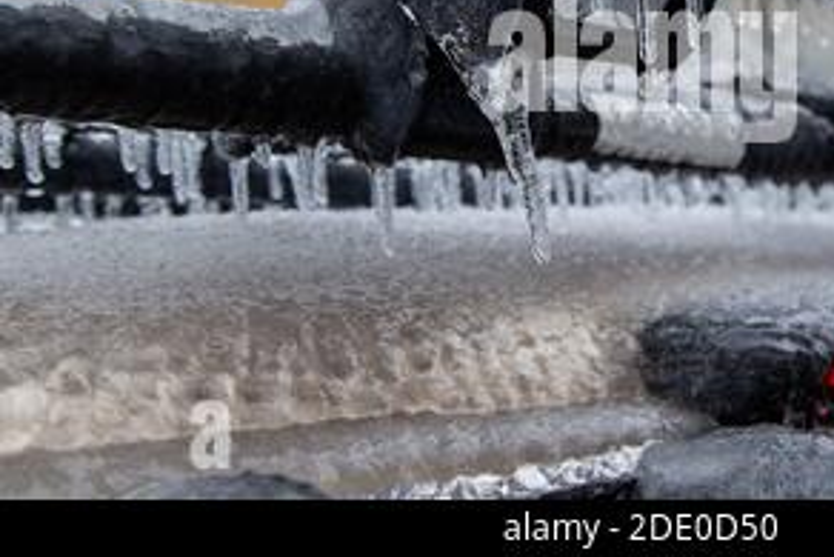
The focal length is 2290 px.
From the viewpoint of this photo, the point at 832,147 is 1318 mm away.
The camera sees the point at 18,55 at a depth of 968 mm.
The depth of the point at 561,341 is 1103 mm.
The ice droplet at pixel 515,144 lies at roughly 1076 mm from the camera.
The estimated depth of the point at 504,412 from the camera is 1041 mm.
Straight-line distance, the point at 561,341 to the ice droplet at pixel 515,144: 101 mm.
